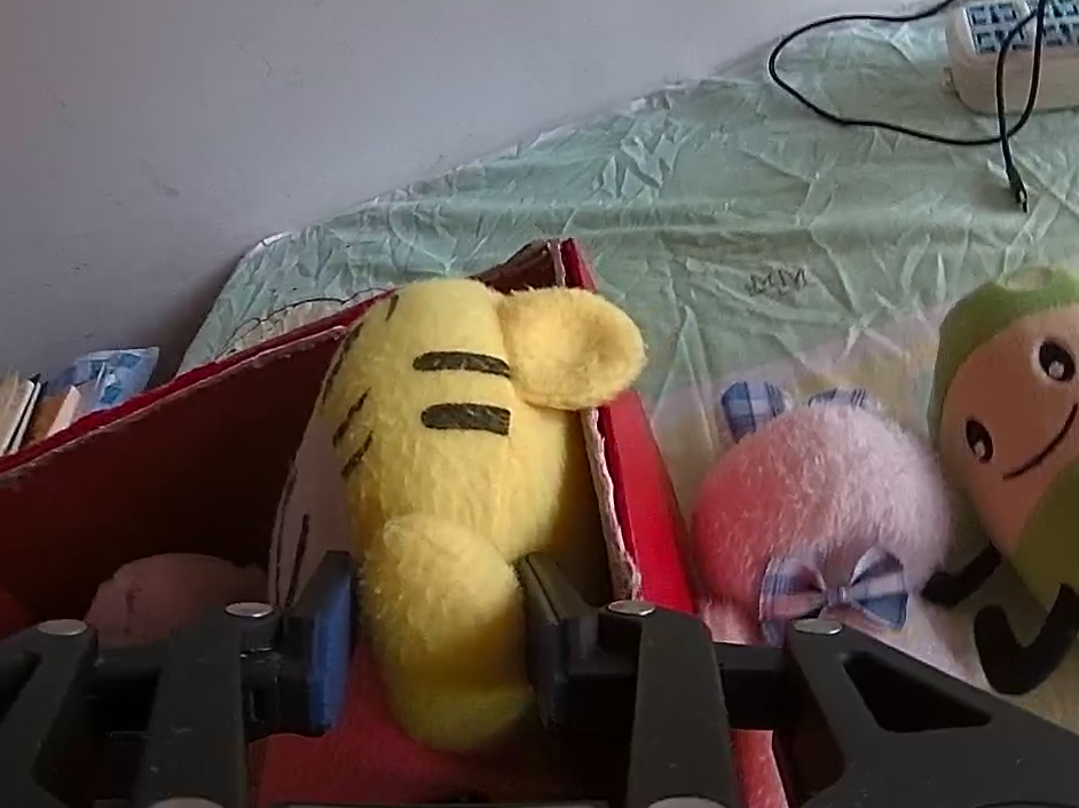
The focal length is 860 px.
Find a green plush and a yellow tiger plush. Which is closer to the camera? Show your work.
Green plush: pixel (1062, 429), depth ≈ 18.0 cm
Yellow tiger plush: pixel (457, 388), depth ≈ 15.5 cm
Depths: 15.5 < 18.0
Closer: yellow tiger plush
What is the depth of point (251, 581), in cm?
25.9
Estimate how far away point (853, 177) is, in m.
0.405
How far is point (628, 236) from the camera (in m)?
0.461
